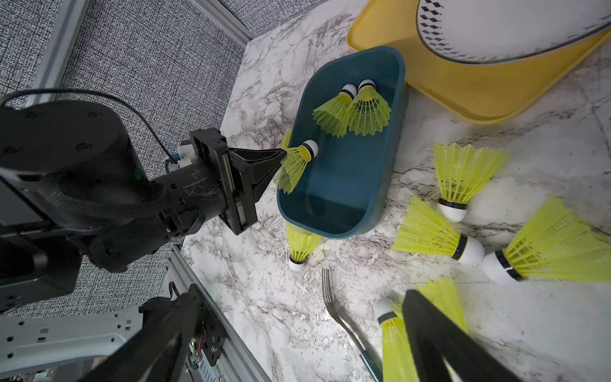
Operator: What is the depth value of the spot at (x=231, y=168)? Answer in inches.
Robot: About 9 inches
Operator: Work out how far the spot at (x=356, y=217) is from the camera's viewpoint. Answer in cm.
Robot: About 32 centimeters
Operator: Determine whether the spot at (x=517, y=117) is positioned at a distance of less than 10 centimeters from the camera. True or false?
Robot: False
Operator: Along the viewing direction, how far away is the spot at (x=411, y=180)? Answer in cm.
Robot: About 28 centimeters
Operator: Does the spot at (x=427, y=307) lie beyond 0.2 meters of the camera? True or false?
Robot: False
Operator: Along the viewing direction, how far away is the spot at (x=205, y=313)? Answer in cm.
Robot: About 50 centimeters
